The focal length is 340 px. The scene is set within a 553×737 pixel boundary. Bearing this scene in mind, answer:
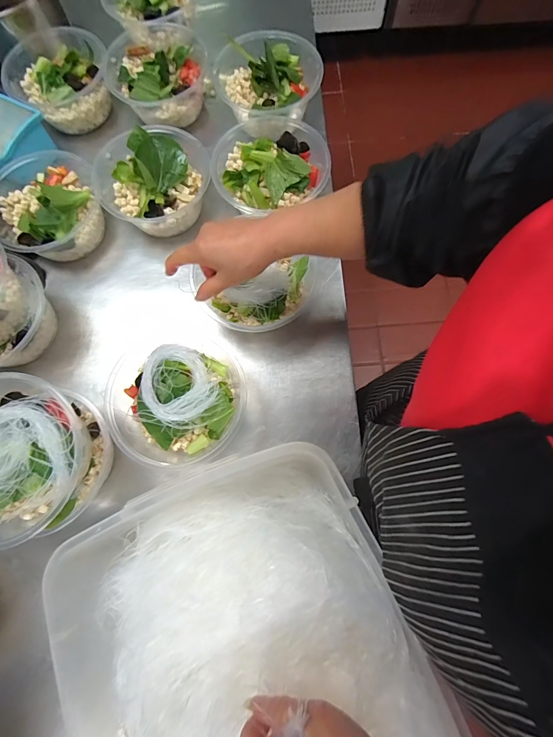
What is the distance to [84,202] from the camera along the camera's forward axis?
514mm

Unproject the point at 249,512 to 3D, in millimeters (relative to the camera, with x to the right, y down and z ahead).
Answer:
(-29, 150, 360)

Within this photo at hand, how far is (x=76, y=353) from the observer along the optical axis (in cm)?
50.2

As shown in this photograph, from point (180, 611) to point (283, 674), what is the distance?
0.323 ft

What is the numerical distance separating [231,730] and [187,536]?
0.147 meters

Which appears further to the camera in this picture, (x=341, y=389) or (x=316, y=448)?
(x=341, y=389)

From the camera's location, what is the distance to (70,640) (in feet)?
0.994

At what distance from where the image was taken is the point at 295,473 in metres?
0.403

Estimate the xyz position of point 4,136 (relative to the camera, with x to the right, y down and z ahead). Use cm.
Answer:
(-41.6, -35.5, 52.8)

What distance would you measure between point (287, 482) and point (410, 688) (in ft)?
0.664

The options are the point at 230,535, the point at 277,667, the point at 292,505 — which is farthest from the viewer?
the point at 292,505

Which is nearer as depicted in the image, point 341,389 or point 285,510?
point 285,510

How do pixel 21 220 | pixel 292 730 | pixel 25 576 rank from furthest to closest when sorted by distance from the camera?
1. pixel 21 220
2. pixel 25 576
3. pixel 292 730

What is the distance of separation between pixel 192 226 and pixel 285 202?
0.157m

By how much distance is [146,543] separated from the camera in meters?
0.354

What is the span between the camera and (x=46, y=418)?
1.163 ft

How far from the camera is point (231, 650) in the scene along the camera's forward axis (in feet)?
0.932

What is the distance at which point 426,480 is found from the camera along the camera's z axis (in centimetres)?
22.5

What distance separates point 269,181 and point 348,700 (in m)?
0.584

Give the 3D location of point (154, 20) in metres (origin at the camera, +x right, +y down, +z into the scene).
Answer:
(-0.207, -0.590, 0.584)

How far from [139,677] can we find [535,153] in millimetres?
502

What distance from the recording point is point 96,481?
42.4 centimetres

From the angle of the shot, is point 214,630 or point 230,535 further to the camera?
point 230,535
